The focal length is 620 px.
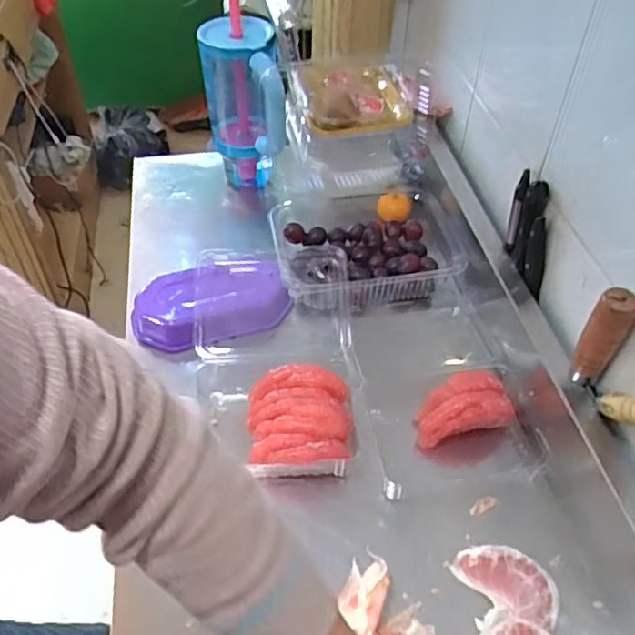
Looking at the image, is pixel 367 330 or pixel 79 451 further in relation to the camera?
pixel 367 330

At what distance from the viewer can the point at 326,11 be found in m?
1.018

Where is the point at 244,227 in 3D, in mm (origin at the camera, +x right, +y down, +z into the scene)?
(-113, -138, 951)

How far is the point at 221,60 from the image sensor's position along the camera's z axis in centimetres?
79.6

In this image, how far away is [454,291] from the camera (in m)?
0.774

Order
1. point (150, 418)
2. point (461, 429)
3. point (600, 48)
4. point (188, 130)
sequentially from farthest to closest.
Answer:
point (188, 130) → point (600, 48) → point (461, 429) → point (150, 418)

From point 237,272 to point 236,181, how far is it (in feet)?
0.888

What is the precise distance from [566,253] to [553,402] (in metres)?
0.154

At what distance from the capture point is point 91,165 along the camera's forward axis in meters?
2.113

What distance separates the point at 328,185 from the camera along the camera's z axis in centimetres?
85.1

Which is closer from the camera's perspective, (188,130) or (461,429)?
(461,429)

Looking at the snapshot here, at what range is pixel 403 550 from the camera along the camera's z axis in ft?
1.856

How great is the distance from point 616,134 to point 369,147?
347mm

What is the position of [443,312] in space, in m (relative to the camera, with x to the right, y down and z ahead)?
(0.156, -0.006, 0.765)

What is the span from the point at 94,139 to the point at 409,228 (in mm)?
1650

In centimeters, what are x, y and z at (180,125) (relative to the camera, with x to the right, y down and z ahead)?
(-53.4, -75.0, 240.2)

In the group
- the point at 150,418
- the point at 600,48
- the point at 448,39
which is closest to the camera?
the point at 150,418

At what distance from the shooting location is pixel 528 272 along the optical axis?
65.8 centimetres

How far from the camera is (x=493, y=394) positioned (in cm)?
62.1

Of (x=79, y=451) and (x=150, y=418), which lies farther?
(x=150, y=418)

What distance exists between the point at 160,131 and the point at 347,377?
1.773m

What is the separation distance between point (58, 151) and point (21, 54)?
0.393m

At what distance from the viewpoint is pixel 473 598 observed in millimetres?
533
